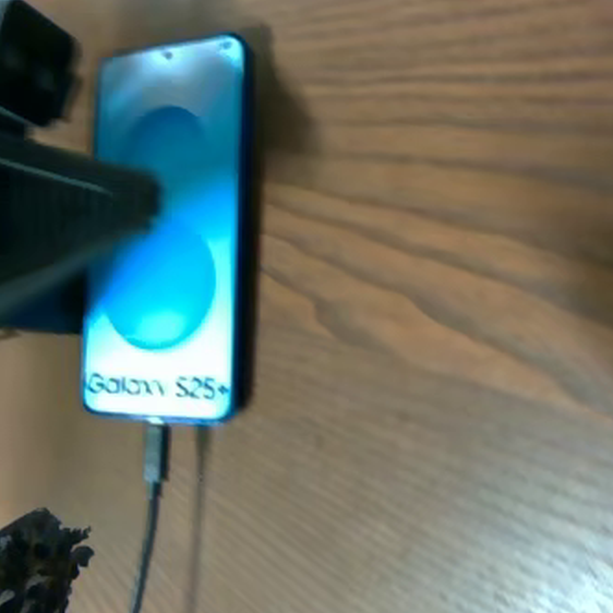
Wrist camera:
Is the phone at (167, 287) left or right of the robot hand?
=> left
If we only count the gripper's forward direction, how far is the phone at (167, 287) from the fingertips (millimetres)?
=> 152
